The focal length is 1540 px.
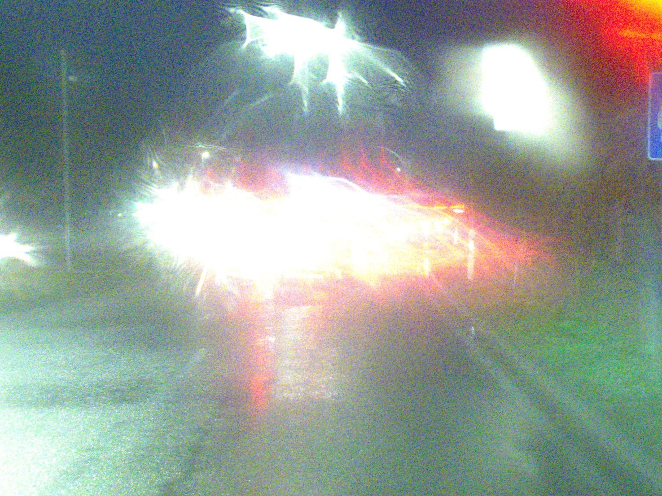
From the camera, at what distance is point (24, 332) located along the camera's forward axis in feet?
62.3

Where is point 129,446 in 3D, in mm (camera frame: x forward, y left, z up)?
(10020, 1312, -1286)

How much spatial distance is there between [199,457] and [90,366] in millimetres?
5509

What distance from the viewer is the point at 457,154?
25.2m

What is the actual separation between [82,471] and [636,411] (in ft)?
13.2

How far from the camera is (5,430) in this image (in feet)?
34.9

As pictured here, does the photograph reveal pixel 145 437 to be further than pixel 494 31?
No

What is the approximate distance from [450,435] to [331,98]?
200ft

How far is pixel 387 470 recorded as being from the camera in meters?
9.35

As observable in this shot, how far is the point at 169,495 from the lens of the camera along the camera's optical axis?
8439 mm

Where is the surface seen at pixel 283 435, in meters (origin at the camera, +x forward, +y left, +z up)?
(10.27, 0.32, -1.24)

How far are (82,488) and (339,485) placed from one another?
4.81 feet

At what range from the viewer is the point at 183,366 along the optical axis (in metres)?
15.0

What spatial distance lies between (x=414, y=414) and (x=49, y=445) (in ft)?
9.73

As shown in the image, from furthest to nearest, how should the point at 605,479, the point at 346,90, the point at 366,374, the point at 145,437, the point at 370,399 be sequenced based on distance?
the point at 346,90 → the point at 366,374 → the point at 370,399 → the point at 145,437 → the point at 605,479

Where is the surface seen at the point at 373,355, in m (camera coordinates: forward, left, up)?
(16.87, -0.46, -1.18)

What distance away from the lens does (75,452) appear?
9.87m

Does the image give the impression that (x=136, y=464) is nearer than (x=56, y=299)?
Yes

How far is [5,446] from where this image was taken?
394 inches

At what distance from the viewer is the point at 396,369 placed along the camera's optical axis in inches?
592

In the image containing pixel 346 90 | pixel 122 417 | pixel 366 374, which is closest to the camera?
pixel 122 417

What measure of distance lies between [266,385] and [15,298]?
1121cm

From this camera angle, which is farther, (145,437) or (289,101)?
(289,101)
